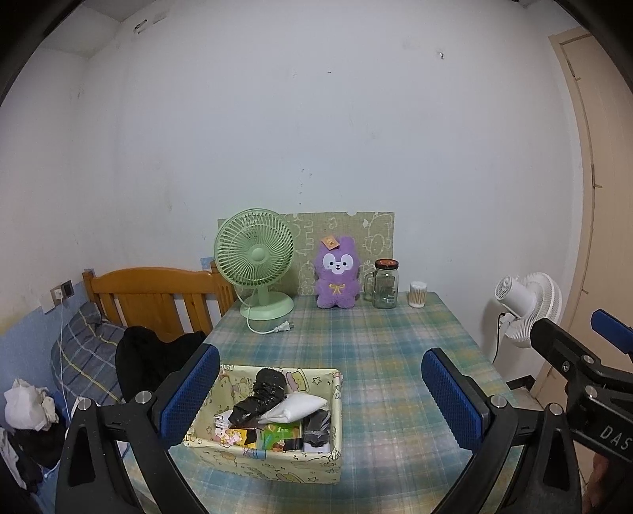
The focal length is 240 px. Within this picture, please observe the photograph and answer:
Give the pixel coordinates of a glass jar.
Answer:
[385, 285]

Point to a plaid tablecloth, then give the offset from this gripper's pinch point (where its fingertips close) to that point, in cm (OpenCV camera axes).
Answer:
[387, 356], offset (15.3, 14.3, 37.7)

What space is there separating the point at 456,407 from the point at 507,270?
1003mm

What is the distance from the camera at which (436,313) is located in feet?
2.181

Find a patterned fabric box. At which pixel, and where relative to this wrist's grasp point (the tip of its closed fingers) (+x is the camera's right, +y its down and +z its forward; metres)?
[273, 425], offset (-0.065, 0.175, 0.162)

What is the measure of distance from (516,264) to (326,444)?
97.7 cm

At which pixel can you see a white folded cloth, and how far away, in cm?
(296,407), 27.6 cm

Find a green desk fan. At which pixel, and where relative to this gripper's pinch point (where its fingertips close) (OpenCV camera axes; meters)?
[257, 265], offset (-0.154, -0.062, 0.463)

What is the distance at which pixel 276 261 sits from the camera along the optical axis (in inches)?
24.47

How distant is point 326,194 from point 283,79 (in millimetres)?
433

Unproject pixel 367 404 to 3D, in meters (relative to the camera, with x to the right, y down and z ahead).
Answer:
(0.085, 0.227, 0.385)

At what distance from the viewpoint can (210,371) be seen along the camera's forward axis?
0.096 meters

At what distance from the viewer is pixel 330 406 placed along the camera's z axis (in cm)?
34.0

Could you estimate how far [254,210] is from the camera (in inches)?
22.07

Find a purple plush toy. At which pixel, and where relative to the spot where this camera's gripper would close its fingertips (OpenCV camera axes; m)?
(337, 273), offset (0.054, -0.044, 0.583)

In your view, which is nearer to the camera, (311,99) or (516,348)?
(311,99)

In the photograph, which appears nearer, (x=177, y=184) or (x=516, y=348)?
(x=177, y=184)

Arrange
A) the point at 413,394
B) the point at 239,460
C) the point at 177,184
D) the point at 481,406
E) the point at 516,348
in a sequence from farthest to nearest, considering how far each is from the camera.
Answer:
the point at 516,348 → the point at 177,184 → the point at 413,394 → the point at 239,460 → the point at 481,406

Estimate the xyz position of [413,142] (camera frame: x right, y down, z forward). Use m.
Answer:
(0.300, -0.429, 0.651)

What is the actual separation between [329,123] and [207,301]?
76.9cm

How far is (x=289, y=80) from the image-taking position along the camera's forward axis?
593 mm

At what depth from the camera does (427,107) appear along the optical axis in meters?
0.600

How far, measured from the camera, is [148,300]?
863 mm
